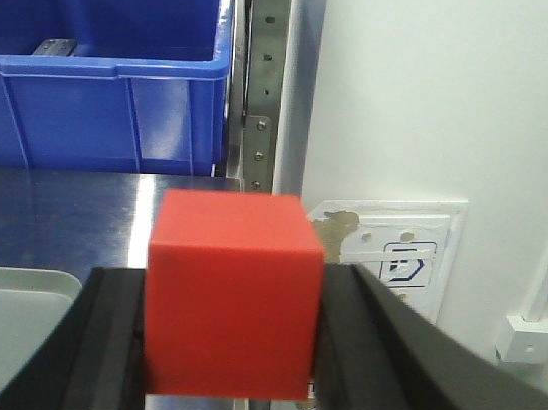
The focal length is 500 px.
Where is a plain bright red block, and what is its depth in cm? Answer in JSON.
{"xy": [234, 269], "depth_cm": 9.1}
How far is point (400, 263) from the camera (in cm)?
90.0
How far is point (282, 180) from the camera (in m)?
0.88
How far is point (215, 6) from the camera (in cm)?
92.1
